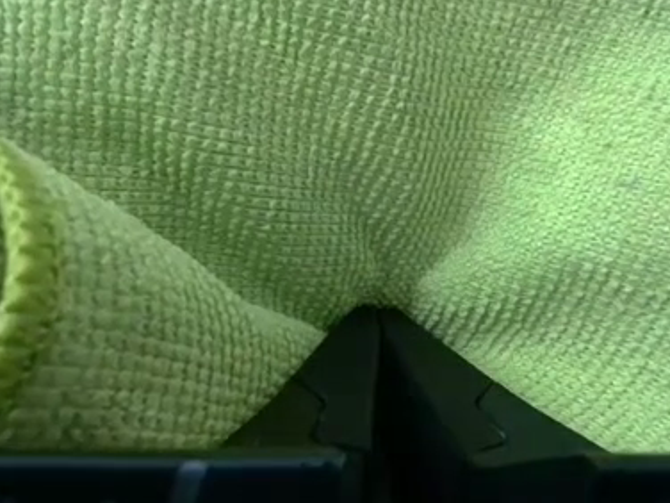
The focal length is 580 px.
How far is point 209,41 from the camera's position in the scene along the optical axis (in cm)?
10.6

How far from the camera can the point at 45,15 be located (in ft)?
0.328

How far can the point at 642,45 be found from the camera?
0.116 meters

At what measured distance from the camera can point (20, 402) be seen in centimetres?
6.5

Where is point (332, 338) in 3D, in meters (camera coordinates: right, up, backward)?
(0.000, -0.013, -0.090)

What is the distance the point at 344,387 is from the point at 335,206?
50 millimetres

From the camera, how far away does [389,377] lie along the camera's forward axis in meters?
0.087

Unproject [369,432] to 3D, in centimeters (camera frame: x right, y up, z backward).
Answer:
(0.4, -2.0, -6.4)

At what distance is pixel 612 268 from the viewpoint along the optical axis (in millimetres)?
111

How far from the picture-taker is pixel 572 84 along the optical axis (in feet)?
0.393

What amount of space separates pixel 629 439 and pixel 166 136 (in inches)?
3.91

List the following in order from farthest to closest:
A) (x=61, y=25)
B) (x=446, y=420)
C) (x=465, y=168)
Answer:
(x=465, y=168)
(x=61, y=25)
(x=446, y=420)

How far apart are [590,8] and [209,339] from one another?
99 mm

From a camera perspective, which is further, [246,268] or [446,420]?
[246,268]

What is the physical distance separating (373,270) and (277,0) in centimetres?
5.5

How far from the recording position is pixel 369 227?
117 millimetres

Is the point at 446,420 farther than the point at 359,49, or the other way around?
the point at 359,49

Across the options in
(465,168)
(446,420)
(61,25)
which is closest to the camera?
(446,420)

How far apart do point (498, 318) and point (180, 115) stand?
7.1 cm

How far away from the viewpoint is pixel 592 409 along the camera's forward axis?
0.104 m

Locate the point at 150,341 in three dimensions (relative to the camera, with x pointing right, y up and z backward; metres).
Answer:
(-0.025, -0.012, -0.078)

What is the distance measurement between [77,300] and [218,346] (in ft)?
0.078
